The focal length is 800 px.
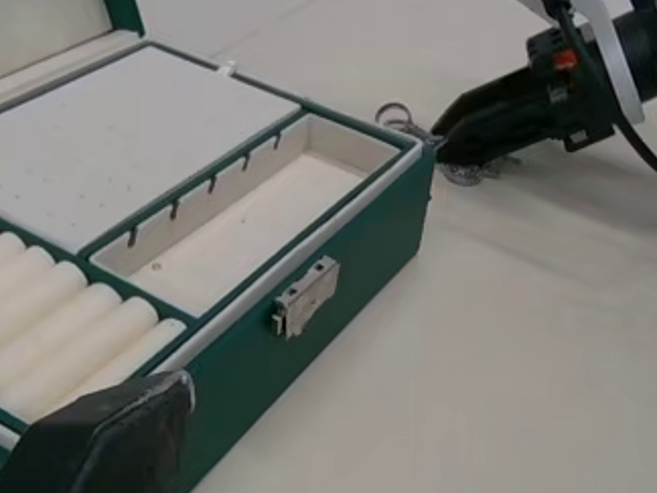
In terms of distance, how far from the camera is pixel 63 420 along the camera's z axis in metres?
0.079

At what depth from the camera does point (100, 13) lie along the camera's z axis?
0.417 metres

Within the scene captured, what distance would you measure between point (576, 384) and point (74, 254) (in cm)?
20.1

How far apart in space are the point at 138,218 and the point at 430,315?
0.433 ft

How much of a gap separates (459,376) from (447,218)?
0.372 feet

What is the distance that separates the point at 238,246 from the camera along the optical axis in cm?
31.5

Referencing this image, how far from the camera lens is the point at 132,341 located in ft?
0.843

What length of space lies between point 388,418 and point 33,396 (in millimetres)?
129

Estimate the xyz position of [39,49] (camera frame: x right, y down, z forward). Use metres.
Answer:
(-0.133, -0.090, 0.390)

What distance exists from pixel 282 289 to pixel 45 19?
0.654ft

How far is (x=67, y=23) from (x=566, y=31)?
0.779 feet

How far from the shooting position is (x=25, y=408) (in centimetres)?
23.1

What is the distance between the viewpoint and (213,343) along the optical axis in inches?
10.02

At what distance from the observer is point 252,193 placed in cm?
35.0

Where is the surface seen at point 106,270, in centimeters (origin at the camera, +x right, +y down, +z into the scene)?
(-7.5, 0.9, 28.0)

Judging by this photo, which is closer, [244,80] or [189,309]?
[189,309]

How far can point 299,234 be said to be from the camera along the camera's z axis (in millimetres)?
294

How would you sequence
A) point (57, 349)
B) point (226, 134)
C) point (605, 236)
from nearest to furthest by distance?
point (57, 349) → point (226, 134) → point (605, 236)

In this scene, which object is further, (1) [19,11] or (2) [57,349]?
(1) [19,11]

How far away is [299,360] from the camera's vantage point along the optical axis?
310 mm

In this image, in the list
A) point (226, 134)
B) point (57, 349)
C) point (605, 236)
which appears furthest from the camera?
point (605, 236)

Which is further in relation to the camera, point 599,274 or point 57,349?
point 599,274

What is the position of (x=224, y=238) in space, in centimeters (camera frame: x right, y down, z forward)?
(-4.0, -0.3, 32.1)
